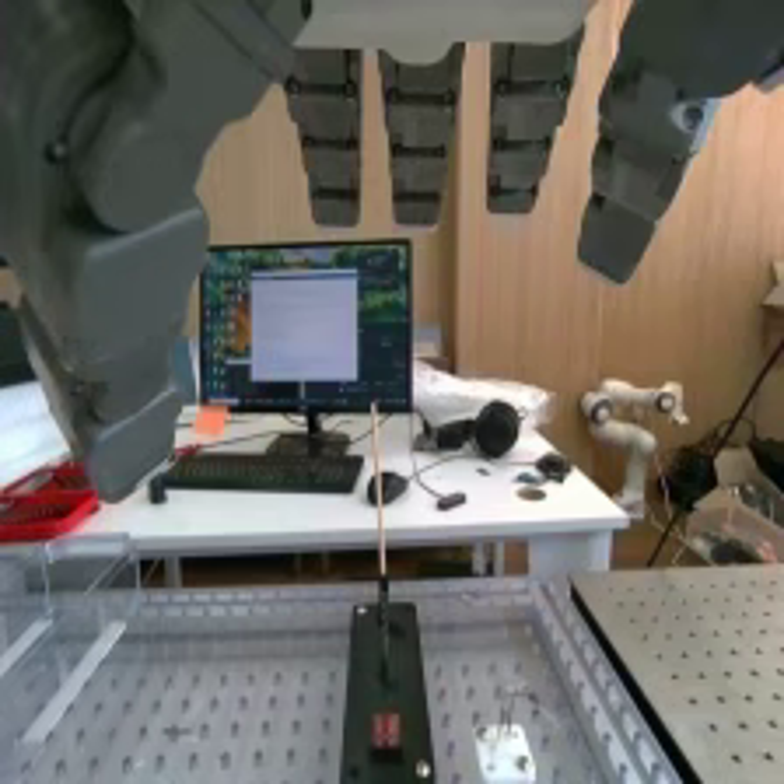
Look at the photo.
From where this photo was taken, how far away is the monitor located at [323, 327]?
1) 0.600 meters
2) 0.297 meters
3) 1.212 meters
3)
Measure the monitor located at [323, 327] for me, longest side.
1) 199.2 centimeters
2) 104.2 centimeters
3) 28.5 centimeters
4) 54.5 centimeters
4)
